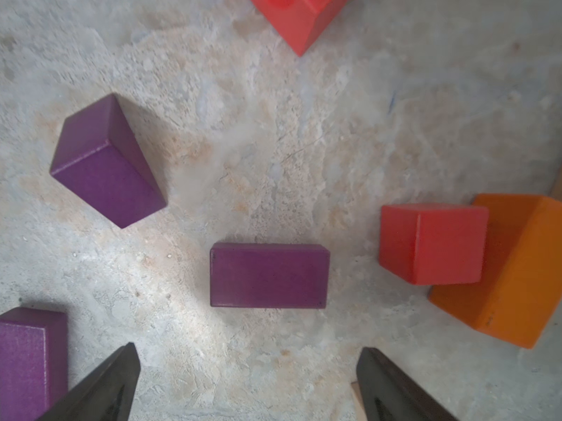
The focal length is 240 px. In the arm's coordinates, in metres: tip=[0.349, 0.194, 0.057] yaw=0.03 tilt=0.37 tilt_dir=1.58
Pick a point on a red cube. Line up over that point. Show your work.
Red cube: at (429, 244)
Going straight down, the gripper lands at: (248, 307)
Gap right in the picture ≈ 0.076 m
Gap up in the picture ≈ 0.042 m
Picture right, in the arm's axes = (cos(yaw), sin(yaw)) = (cos(0.03), sin(0.03)) = (1.000, 0.030)
Picture up, in the arm's axes = (-sin(yaw), cos(yaw)) = (-0.030, 1.000)
Move = gap right · picture right + gap up · picture up = 0.076 · (1.000, 0.030) + 0.042 · (-0.030, 1.000) = (0.075, 0.044) m
Target = tip + move = (0.349, 0.194) + (0.075, 0.044) = (0.424, 0.238) m
Length of the move = √(0.075² + 0.044²) = 0.087 m
Already lined up (within 0.02 m)? 0.087 ≥ 0.02, so no
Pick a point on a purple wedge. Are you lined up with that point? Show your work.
Purple wedge: at (105, 164)
Going straight down, the gripper lands at: (248, 307)
Gap right in the picture ≈ -0.062 m
Gap up in the picture ≈ 0.072 m
Picture right, in the arm's axes = (cos(yaw), sin(yaw)) = (cos(0.03), sin(0.03)) = (1.000, 0.030)
Picture up, in the arm's axes = (-sin(yaw), cos(yaw)) = (-0.030, 1.000)
Move = gap right · picture right + gap up · picture up = -0.062 · (1.000, 0.030) + 0.072 · (-0.030, 1.000) = (-0.064, 0.070) m
Target = tip + move = (0.349, 0.194) + (-0.064, 0.070) = (0.285, 0.264) m
Length of the move = √((-0.064)² + 0.070²) = 0.095 m
Lined up (within 0.02 m)? 0.095 ≥ 0.02, so no
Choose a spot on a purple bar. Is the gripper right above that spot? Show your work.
Purple bar: at (30, 360)
Going straight down, the gripper lands at: (248, 307)
Gap right in the picture ≈ -0.116 m
Gap up in the picture ≈ -0.023 m
Picture right, in the arm's axes = (cos(yaw), sin(yaw)) = (cos(0.03), sin(0.03)) = (1.000, 0.030)
Picture up, in the arm's axes = (-sin(yaw), cos(yaw)) = (-0.030, 1.000)
Move = gap right · picture right + gap up · picture up = -0.116 · (1.000, 0.030) + (-0.023) · (-0.030, 1.000) = (-0.115, -0.026) m
Target = tip + move = (0.349, 0.194) + (-0.115, -0.026) = (0.234, 0.168) m
Length of the move = √((-0.115)² + (-0.026)²) = 0.118 m
Lined up (within 0.02 m)? 0.118 ≥ 0.02, so no
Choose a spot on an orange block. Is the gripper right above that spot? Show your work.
Orange block: at (521, 269)
Going straight down, the gripper lands at: (248, 307)
Gap right in the picture ≈ 0.117 m
Gap up in the picture ≈ 0.032 m
Picture right, in the arm's axes = (cos(yaw), sin(yaw)) = (cos(0.03), sin(0.03)) = (1.000, 0.030)
Picture up, in the arm's axes = (-sin(yaw), cos(yaw)) = (-0.030, 1.000)
Move = gap right · picture right + gap up · picture up = 0.117 · (1.000, 0.030) + 0.032 · (-0.030, 1.000) = (0.116, 0.036) m
Target = tip + move = (0.349, 0.194) + (0.116, 0.036) = (0.465, 0.230) m
Length of the move = √(0.116² + 0.036²) = 0.121 m
Lined up (within 0.02 m)? 0.121 ≥ 0.02, so no
